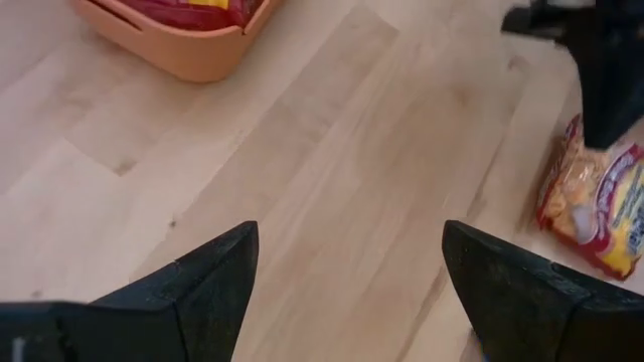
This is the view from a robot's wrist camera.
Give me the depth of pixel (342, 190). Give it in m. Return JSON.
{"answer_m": 0.258}
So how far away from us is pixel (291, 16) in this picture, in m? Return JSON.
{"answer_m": 0.284}
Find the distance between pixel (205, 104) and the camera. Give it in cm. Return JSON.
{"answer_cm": 24.5}
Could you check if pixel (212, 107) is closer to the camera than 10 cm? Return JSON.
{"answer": false}
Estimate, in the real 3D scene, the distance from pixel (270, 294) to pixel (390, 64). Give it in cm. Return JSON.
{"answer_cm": 22.3}
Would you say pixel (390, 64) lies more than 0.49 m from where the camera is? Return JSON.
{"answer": false}
